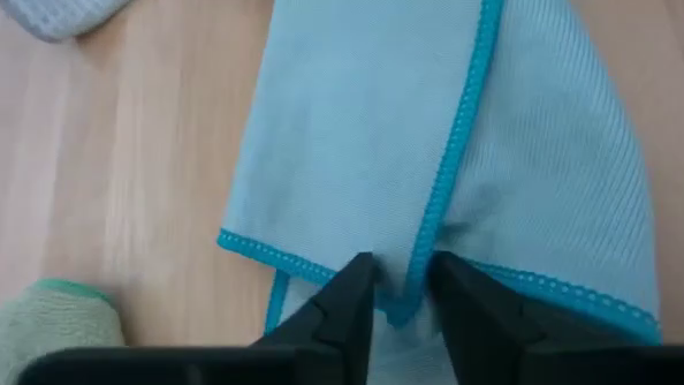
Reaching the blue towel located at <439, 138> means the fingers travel 1.0 centimetres to the right, 3.6 centimetres up and 1.5 centimetres forward.
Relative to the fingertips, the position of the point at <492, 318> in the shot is lower.
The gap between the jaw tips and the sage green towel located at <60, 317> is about 13.9 centimetres.
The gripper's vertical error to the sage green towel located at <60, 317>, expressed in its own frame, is 3.5 centimetres down.
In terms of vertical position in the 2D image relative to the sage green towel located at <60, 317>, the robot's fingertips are further up.
